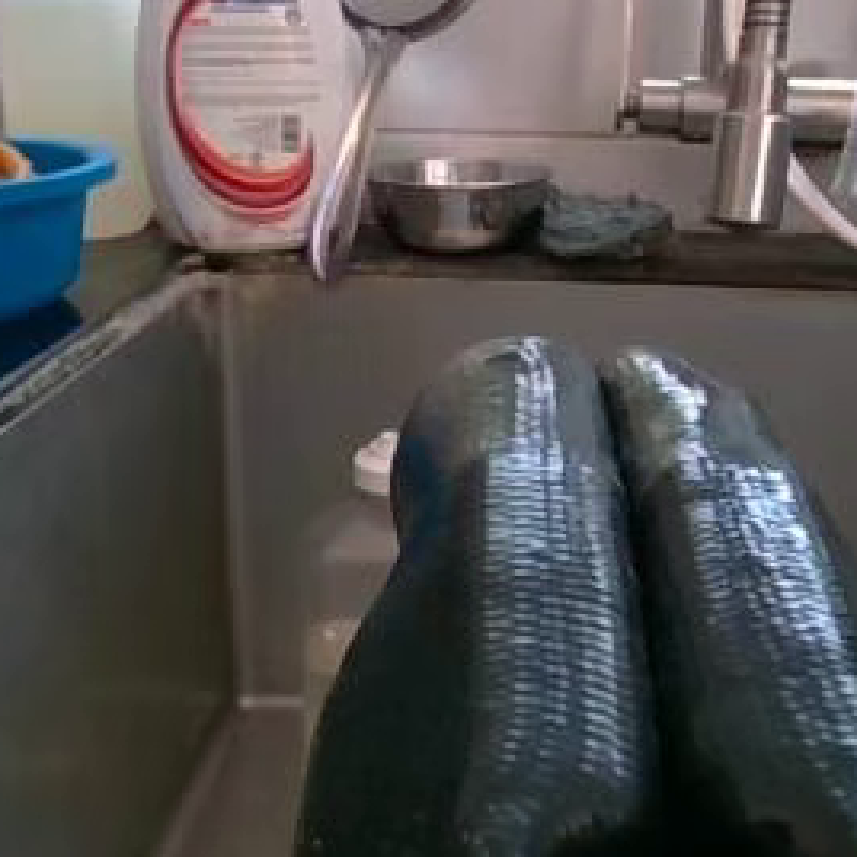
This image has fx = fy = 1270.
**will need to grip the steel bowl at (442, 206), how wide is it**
7.6 centimetres

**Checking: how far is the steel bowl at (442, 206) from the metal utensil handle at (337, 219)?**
4.8 centimetres

